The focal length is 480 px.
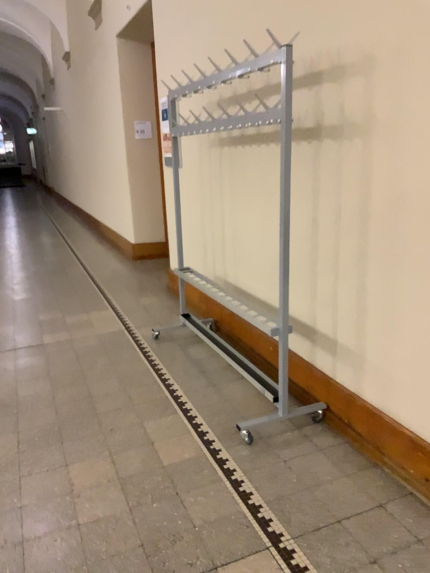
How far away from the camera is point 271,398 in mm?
2576

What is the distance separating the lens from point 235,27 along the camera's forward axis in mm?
2957

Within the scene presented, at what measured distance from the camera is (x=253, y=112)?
235 centimetres

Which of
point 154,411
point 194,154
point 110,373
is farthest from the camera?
point 194,154

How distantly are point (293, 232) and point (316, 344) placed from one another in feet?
1.99

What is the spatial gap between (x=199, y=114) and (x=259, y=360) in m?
1.61

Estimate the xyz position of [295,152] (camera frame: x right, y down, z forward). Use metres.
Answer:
(0.42, -0.66, 2.46)

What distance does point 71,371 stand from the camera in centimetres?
310

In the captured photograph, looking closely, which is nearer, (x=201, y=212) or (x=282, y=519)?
(x=282, y=519)

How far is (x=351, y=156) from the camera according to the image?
6.80ft

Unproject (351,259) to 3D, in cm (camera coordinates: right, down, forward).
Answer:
(62, -9, 217)

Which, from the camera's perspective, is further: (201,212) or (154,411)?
(201,212)

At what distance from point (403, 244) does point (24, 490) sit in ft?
6.05

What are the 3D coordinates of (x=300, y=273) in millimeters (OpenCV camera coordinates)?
(464, -38, 2594)

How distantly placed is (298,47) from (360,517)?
6.92ft

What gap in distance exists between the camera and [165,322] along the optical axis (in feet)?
12.7

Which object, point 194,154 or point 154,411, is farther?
point 194,154

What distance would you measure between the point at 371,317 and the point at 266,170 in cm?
115

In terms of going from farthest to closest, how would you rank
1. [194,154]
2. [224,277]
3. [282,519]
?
[194,154] → [224,277] → [282,519]

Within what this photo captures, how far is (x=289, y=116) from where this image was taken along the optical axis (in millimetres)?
2111

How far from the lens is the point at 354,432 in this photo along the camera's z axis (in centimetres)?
226

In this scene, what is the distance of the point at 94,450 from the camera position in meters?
2.27

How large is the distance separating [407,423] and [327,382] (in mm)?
533
